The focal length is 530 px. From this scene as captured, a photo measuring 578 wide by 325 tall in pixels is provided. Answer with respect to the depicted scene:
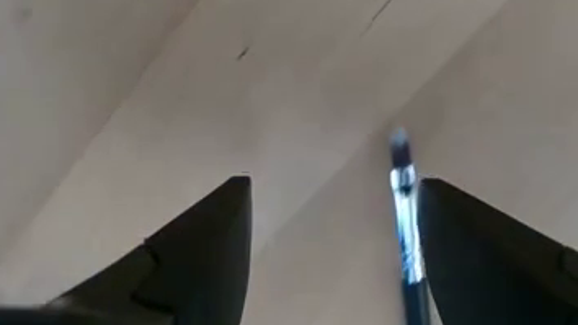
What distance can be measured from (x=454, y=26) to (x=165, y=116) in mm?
64

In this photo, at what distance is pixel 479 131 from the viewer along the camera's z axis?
11.7cm

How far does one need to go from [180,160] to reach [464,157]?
6.4cm

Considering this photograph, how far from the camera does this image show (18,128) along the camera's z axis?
0.384ft

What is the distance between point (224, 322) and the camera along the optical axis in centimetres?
8.3

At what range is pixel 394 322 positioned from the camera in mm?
143

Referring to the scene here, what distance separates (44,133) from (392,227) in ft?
0.272

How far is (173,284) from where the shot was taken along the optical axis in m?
0.065

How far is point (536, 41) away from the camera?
10.7 centimetres

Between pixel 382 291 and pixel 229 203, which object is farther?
pixel 382 291

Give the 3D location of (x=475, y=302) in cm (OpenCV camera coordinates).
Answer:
(2.8, 2.1, 8.3)

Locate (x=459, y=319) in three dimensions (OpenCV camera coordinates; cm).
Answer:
(2.8, 2.5, 8.9)

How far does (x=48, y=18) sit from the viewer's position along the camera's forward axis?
0.105m

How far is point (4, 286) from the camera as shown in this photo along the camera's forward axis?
138 millimetres

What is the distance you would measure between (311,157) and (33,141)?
6.2cm

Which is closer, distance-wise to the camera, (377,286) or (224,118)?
(224,118)
